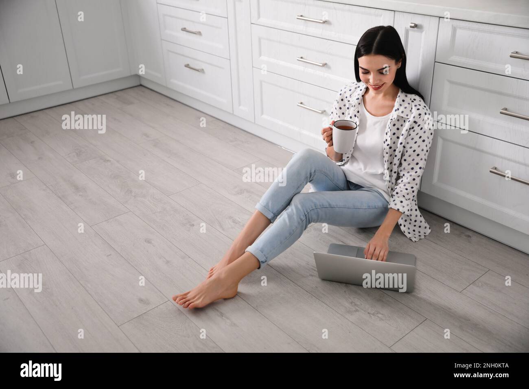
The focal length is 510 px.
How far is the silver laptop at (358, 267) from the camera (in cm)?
166.8
